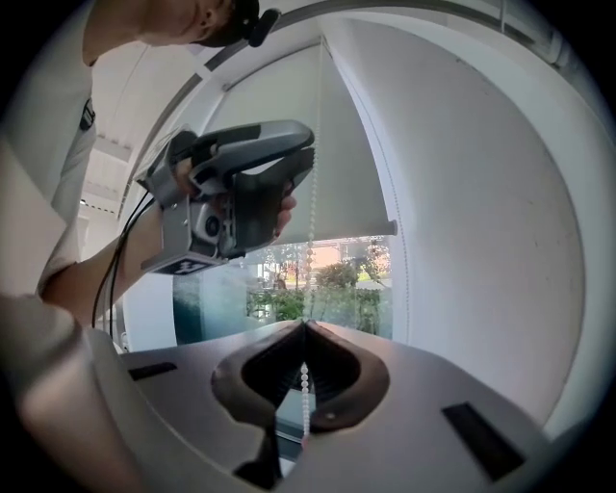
<question>How much distance lies between point (184, 241) and point (279, 332), point to point in cm?</question>
<answer>9.2 centimetres</answer>
<question>Tell me how far into the scene point (361, 344) sits, measured from the camera. I need it in cm.</question>
<answer>6.8 centimetres</answer>
<question>camera to point (371, 361) longer than camera to point (279, 332)?</question>
<answer>nope</answer>
<question>Please tell me the depth of point (240, 350) as seen from the camera. I need it in cm.</question>
<answer>6.1 centimetres</answer>
